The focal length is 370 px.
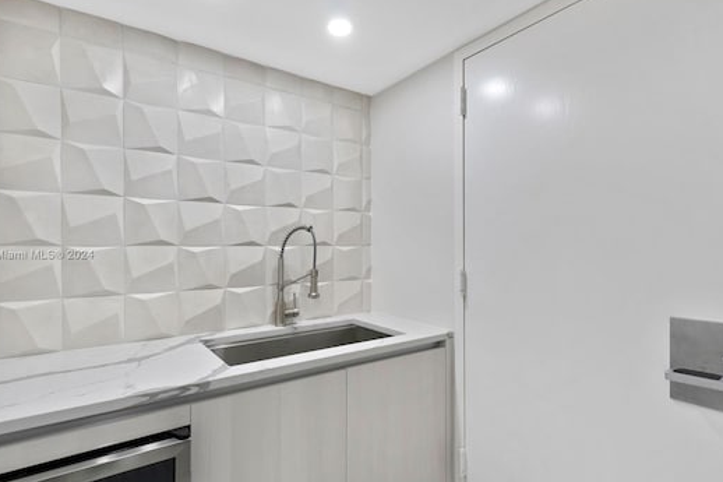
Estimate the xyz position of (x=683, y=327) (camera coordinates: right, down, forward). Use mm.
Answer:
(902, 245, 1042)

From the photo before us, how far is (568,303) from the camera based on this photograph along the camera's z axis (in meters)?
1.31

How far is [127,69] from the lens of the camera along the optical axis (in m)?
1.58

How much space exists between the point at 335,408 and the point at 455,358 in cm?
64

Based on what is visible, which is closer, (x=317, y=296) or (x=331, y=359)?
(x=331, y=359)

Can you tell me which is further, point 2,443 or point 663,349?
point 663,349

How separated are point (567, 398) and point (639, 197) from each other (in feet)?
2.35

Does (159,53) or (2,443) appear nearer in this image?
(2,443)

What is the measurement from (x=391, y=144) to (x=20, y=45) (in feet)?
5.28

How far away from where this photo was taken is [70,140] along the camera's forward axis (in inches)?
57.3

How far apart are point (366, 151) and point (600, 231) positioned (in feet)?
4.60

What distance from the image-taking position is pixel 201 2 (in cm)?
143

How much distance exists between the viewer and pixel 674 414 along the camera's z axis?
1.06 meters

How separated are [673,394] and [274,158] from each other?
5.98 ft

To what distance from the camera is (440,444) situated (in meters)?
1.68

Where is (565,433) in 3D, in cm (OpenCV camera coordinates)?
(72, 68, 130)

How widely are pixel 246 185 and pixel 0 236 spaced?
921mm

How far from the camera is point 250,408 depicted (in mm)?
1204

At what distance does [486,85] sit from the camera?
162 centimetres

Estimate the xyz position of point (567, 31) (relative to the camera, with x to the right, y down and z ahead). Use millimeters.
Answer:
(717, -726, 1338)

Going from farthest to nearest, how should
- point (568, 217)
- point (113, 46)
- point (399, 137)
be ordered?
point (399, 137) → point (113, 46) → point (568, 217)

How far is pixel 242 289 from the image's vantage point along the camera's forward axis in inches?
72.1

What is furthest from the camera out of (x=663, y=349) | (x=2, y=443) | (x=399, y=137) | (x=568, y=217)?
(x=399, y=137)
